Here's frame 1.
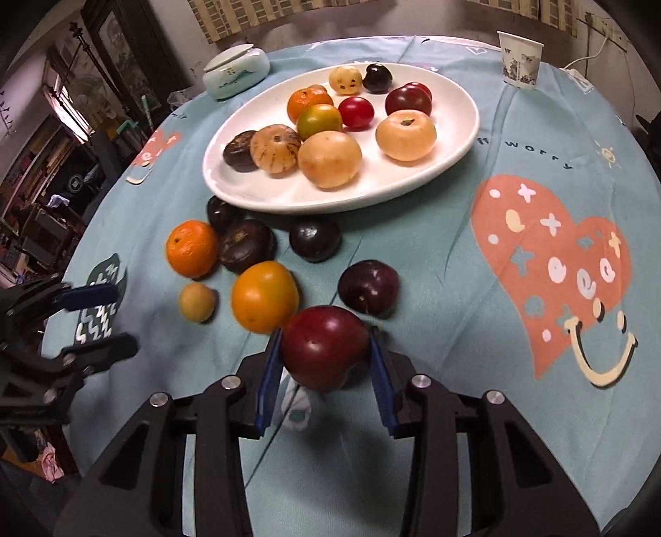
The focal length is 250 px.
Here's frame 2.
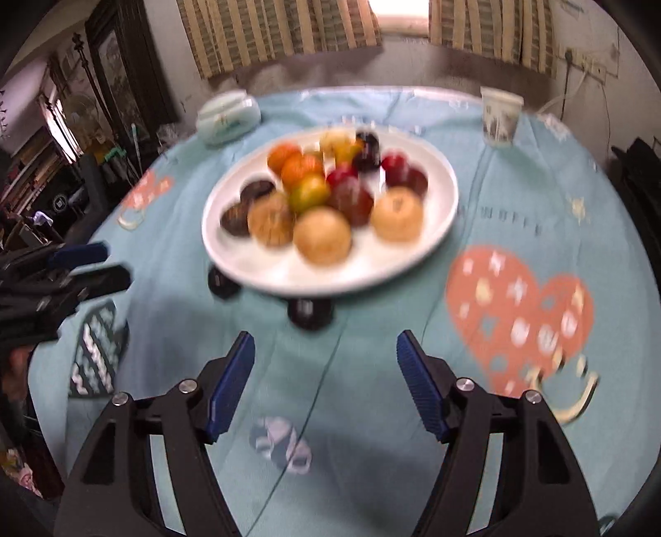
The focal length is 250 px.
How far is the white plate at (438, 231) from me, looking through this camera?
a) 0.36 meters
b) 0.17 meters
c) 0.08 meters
b
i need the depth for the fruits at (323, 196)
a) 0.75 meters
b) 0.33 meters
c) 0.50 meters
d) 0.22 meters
d
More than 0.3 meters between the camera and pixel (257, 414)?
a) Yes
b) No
b
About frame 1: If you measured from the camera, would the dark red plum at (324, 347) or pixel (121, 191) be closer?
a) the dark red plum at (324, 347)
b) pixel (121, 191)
a
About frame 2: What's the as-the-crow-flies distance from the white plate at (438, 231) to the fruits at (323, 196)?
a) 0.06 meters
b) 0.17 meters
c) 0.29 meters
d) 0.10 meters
d
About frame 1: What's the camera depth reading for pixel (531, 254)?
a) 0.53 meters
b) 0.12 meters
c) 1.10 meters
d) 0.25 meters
b
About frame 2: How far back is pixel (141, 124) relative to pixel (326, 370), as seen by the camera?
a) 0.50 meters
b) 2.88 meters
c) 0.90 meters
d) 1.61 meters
c
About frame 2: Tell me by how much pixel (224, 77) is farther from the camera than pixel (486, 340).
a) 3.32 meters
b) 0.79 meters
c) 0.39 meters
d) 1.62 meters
b
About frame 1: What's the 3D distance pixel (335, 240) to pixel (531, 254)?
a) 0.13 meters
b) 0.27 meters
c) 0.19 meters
a
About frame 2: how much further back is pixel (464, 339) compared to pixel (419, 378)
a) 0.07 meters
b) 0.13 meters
a
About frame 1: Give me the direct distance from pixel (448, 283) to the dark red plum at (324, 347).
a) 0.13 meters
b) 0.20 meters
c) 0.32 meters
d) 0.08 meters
d
